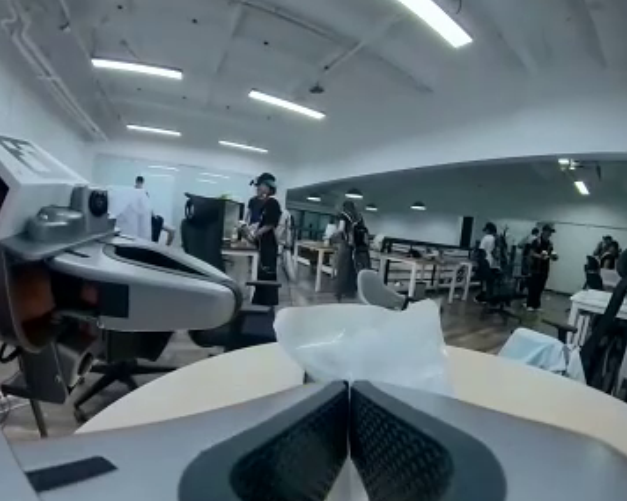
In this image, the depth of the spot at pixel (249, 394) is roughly 46 centimetres.
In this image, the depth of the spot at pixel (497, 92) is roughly 256 centimetres.
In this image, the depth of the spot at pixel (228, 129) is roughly 582 centimetres.
